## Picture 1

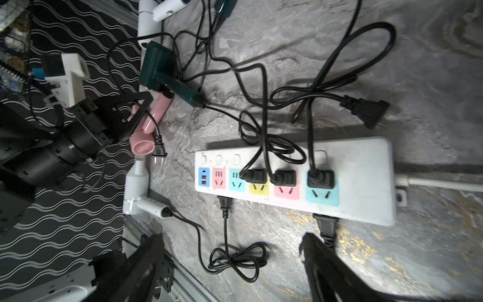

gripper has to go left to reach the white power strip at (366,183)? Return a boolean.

false

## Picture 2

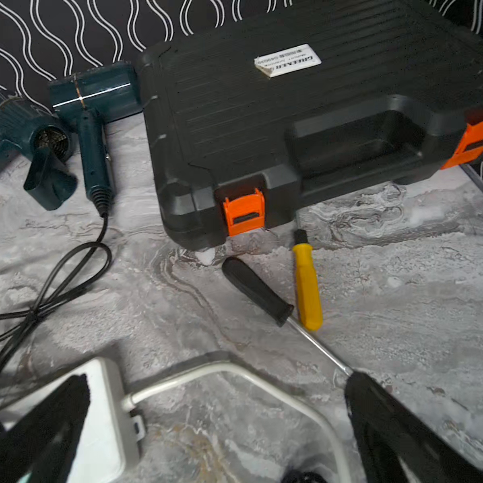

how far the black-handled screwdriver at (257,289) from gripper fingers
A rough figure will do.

about 0.15 meters

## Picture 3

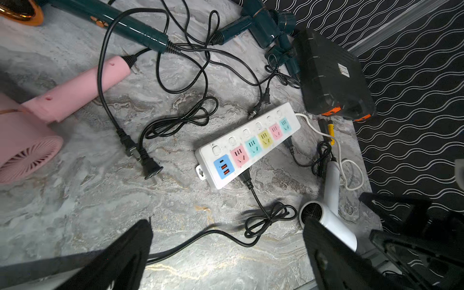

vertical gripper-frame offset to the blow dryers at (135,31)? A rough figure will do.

up by 0.11 meters

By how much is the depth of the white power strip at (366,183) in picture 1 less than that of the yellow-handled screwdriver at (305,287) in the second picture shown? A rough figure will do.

0.07 meters

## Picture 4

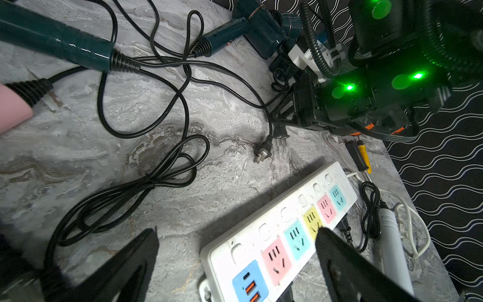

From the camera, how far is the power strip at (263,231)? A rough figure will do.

about 0.20 meters

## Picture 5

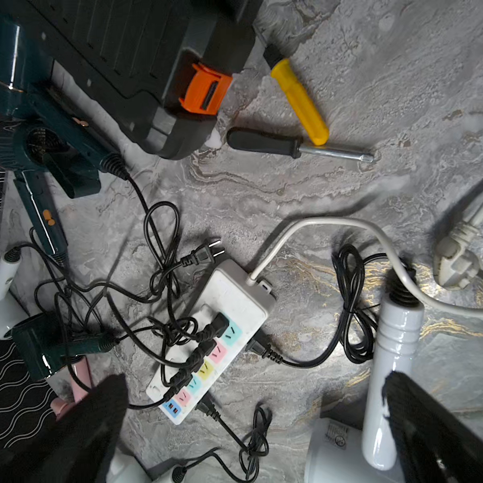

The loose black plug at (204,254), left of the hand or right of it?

left

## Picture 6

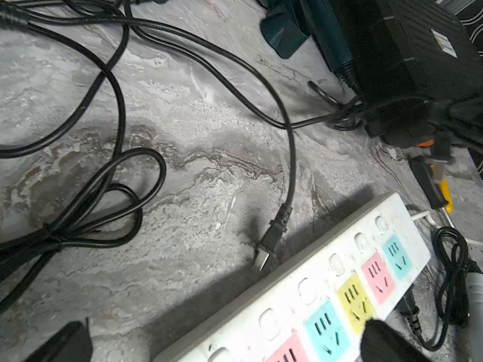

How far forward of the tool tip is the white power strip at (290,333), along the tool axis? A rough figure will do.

about 0.07 meters

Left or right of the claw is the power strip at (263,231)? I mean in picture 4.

right

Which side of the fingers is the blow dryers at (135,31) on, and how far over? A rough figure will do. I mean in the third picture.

left by 0.16 meters

